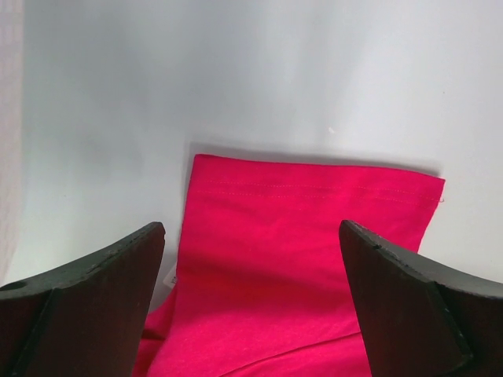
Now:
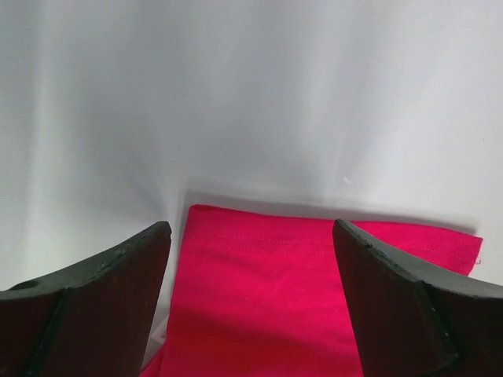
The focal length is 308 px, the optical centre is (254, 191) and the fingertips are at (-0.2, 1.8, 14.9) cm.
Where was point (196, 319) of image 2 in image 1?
[202, 263]
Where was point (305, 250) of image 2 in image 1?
[296, 194]
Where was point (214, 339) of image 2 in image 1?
[218, 282]
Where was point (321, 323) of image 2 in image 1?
[313, 262]
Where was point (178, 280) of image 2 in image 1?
[184, 227]
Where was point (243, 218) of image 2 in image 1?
[241, 165]
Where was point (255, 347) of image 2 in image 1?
[255, 288]
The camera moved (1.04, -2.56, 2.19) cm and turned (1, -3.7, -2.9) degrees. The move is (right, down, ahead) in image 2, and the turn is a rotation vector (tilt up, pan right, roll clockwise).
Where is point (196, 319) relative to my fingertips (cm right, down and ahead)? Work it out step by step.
Match in image 1: (202, 263)
Lens distortion: small
Corrected for the turn = (202, 263) rotated by (-1, 3.7, 2.9) degrees = (218, 266)
Disparity in y = 266 - 319 = -53 px
Pixels from centre = 266 - 191 = 75 px
Depth = (focal length * move down - pixels from centre * move ahead) / disparity = (308 * (-2.56) - 75 * 2.19) / (-53) = (-788.48 - 164.25) / (-53) = -952.73 / (-53) = 18.0 cm
Right of the camera = (x - centre x) * depth / focal length = (196 - 254) * 18.0 / 308 = -3.4 cm
Down from the camera = (y - centre y) * depth / focal length = (319 - 191) * 18.0 / 308 = 7.5 cm
From the fingertips = (right, down, depth) - fingertips = (-3.4, 7.5, 18.0) - (-0.2, 1.8, 14.9) = (-3.2, 5.7, 3.1) cm
Is that point where the fingertips would close? no
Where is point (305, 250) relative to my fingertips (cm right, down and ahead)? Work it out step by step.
Match in image 1: (296, 194)
Lens distortion: small
Corrected for the turn = (296, 194) rotated by (-1, 3.7, 2.9) degrees = (316, 202)
Disparity in y = 202 - 250 = -48 px
Pixels from centre = 202 - 191 = 11 px
Depth = (focal length * move down - pixels from centre * move ahead) / disparity = (308 * (-2.56) - 11 * 2.19) / (-48) = (-788.48 - 24.09) / (-48) = -812.57 / (-48) = 16.9 cm
Right of the camera = (x - centre x) * depth / focal length = (305 - 254) * 16.9 / 308 = 2.8 cm
Down from the camera = (y - centre y) * depth / focal length = (250 - 191) * 16.9 / 308 = 3.2 cm
From the fingertips = (right, down, depth) - fingertips = (2.8, 3.2, 16.9) - (-0.2, 1.8, 14.9) = (3.0, 1.4, 2.0) cm
Is that point where the fingertips would close? no
